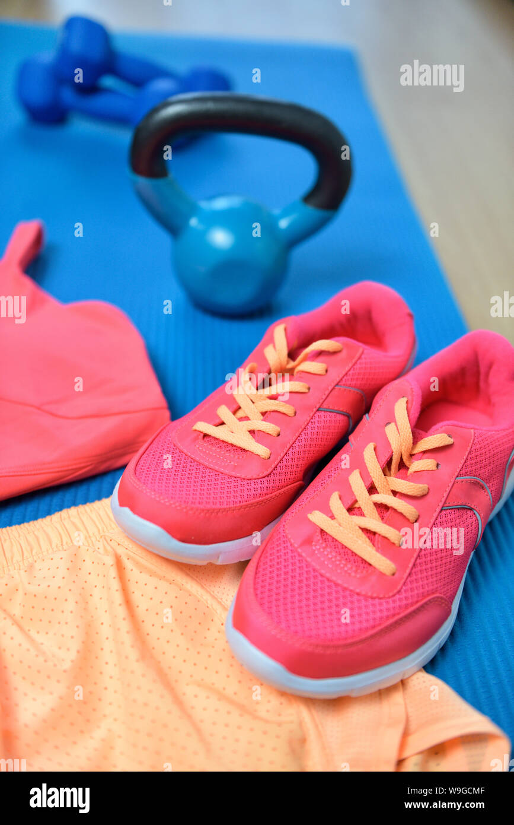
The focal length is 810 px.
Along whichever side is longest, how long is the black kettlebell handle at column 245, row 123?
Options: 10.2 centimetres | 16.3 centimetres
-> 16.3 centimetres
Is the breadth of the pink sneaker at column 264, row 431 smaller than 4 centimetres?
Options: Yes | No
-> No
Which sits further from the lens, the pink sneaker at column 264, row 431 or the teal kettlebell at column 234, row 222?
Options: the pink sneaker | the teal kettlebell
-> the teal kettlebell
Determine the physical width of the teal kettlebell at column 234, row 222.
Options: 33.6 centimetres | 137.7 centimetres | 68.0 centimetres | 16.6 centimetres
-> 16.6 centimetres
how far apart the teal kettlebell at column 234, row 222 and the pink sneaker at column 264, row 431
Options: 47.1 centimetres | 22.2 centimetres | 99.7 centimetres
-> 22.2 centimetres
